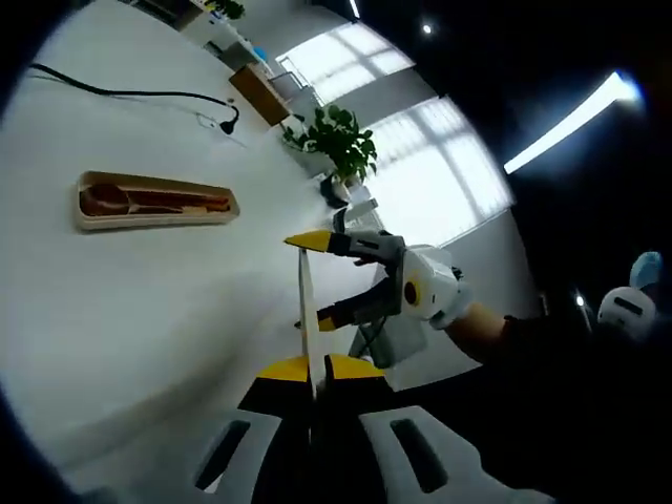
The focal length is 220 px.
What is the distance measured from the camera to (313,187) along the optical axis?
944mm

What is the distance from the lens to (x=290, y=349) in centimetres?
31.0

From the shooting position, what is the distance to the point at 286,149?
831 mm

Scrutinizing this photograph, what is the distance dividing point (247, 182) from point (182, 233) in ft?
0.787

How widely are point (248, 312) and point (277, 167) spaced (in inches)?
19.72

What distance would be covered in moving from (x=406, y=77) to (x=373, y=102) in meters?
0.684

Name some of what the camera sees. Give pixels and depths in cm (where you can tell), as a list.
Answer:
- thin pale strip [306,315]
- black cable [137,92]
- potted plant [338,142]: 93.5 cm

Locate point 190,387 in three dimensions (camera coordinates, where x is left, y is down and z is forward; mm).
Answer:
(122, 121, 145)

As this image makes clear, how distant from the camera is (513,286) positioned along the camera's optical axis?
6.254ft

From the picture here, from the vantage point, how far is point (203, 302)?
21.1cm

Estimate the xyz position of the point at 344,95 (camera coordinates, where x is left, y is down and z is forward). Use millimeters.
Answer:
(-254, -2171, 2473)

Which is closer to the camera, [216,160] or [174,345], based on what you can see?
[174,345]

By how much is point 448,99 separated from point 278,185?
2.877 m

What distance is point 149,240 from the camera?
0.174m

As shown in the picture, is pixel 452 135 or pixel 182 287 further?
pixel 452 135

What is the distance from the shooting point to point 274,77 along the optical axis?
7.248 ft

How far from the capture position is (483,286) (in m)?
2.051
